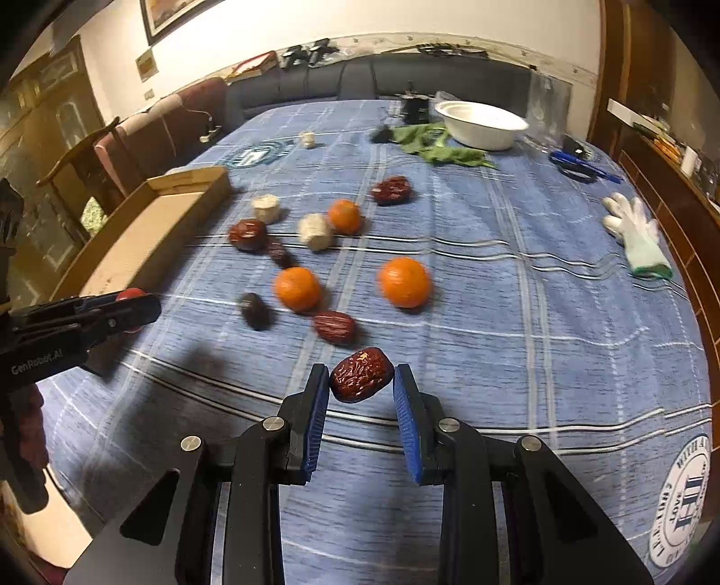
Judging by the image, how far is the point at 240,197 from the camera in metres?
0.319

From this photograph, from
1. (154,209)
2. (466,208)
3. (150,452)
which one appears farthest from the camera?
(154,209)

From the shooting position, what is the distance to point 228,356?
0.183 meters

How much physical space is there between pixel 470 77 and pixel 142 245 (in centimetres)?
132.8

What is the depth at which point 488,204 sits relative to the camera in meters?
0.257

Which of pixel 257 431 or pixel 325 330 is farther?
pixel 325 330

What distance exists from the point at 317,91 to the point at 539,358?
1.444 metres

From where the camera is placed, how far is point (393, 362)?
16.9cm

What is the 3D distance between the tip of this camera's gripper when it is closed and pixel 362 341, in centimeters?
5.4

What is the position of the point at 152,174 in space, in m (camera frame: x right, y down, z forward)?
(-1.121, -0.689, 1.089)

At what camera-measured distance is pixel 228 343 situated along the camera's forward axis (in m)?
0.190

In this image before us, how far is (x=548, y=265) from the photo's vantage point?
0.656 ft

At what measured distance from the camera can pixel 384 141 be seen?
14.70 inches

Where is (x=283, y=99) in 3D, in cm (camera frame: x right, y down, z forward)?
(-39.1, -105.7, 113.6)

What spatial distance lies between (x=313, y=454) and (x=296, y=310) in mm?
130

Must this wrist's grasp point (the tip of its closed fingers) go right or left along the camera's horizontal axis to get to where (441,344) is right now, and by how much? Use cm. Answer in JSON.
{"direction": "right", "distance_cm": 5.4}

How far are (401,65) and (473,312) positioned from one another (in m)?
1.290

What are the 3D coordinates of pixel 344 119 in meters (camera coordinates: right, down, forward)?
(-0.028, -0.369, 0.476)

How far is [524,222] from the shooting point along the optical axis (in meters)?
0.236

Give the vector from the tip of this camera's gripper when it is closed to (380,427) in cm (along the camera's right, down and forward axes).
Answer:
(1.2, 3.6, 1.7)

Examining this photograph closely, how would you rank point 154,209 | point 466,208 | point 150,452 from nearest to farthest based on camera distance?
1. point 150,452
2. point 466,208
3. point 154,209

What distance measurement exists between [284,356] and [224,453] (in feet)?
0.383

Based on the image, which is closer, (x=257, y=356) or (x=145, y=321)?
(x=145, y=321)

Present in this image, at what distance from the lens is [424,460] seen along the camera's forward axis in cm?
6.4

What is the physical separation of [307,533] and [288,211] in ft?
0.943

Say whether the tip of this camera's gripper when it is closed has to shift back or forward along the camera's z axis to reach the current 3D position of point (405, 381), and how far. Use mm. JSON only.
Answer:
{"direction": "back", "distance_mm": 27}

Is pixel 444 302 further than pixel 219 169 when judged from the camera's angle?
No
